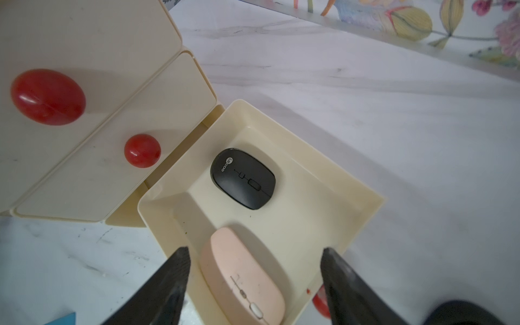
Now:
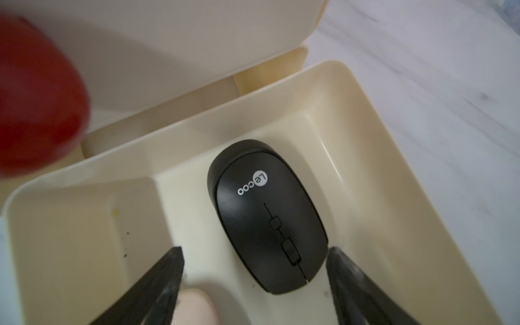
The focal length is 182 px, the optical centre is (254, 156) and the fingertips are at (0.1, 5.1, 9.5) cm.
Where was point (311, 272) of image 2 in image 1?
[270, 192]
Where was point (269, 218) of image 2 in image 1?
[238, 174]
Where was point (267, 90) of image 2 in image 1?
[216, 123]
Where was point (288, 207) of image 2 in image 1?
[246, 166]
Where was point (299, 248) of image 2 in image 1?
[258, 181]
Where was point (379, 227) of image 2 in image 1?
[300, 160]
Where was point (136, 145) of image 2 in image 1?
[175, 167]
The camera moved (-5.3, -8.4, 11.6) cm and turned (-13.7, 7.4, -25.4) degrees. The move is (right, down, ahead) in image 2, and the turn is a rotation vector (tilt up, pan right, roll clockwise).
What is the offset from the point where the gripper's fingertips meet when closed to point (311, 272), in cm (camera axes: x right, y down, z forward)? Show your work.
In image 1: (270, 192)
Lens distortion: small
With the camera's turn undone = (270, 192) rotated by (13.7, -7.4, 25.4) degrees = (240, 148)
Parallax in y = 148 - 272 = -124 px
Pixels from centre = 148 - 156 = -8 px
Depth = (focal length * move down - pixels from centre * move ahead) / parallax = (182 * (-8.4) - (-8) * 11.6) / (-124) = (-1528.8 - (-92.8)) / (-124) = -1436 / (-124) = 11.6 cm
Right of the camera ≈ 3.7 cm
Down from the camera ≈ 7.0 cm
Offset = (right, down, depth) - fingertips = (3.7, 7.0, 11.6) - (0.1, 5.1, 9.5) = (3.6, 1.9, 2.1) cm
Is that point where the fingertips would close? no
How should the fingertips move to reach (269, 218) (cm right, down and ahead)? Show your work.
In image 1: (238, 174)
Lens distortion: small
With the camera's turn undone = (238, 174) rotated by (13.7, -7.4, 25.4) degrees = (218, 117)
Parallax in y = 117 - 218 = -101 px
Pixels from centre = 117 - 156 = -39 px
Depth = (focal length * move down - pixels from centre * move ahead) / parallax = (182 * (-8.4) - (-39) * 11.6) / (-101) = (-1528.8 - (-452.4)) / (-101) = -1076.4 / (-101) = 10.7 cm
Right of the camera ≈ 0.9 cm
Down from the camera ≈ 3.4 cm
Offset = (right, down, depth) - fingertips = (0.9, 3.4, 10.7) - (0.1, 5.1, 9.5) = (0.8, -1.7, 1.2) cm
Is that point where the fingertips would close? no
